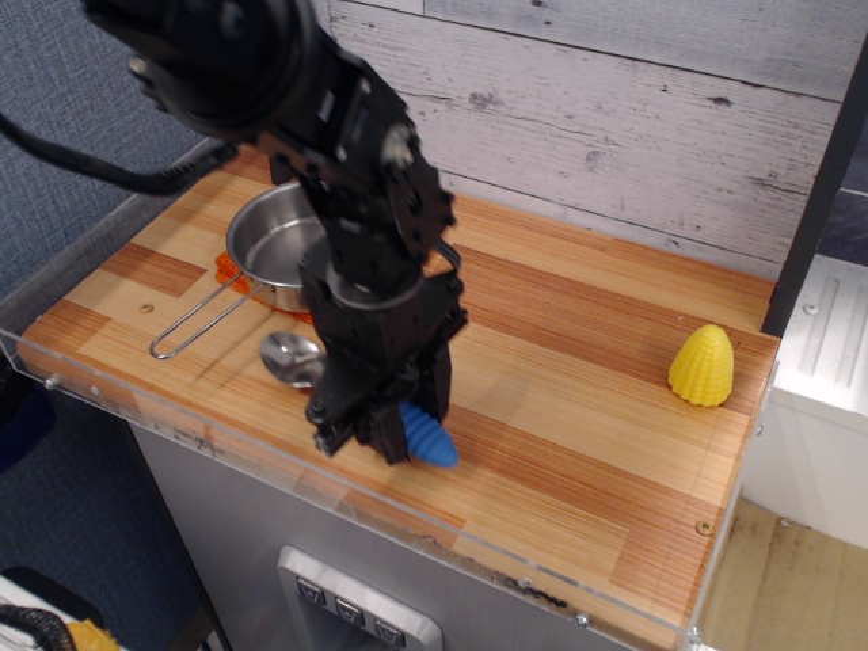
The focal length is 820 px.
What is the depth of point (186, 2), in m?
0.18
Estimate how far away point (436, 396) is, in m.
0.41
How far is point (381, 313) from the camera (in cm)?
34.0
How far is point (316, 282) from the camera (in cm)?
35.3
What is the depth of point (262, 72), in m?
0.21
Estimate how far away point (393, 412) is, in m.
0.38
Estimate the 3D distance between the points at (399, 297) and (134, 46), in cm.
15.2
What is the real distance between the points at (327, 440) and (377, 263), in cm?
8.9
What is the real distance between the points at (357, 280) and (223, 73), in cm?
14.2
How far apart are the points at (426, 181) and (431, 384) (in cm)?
12.9
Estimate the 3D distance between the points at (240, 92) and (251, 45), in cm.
1.2
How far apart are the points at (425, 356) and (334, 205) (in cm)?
10.3
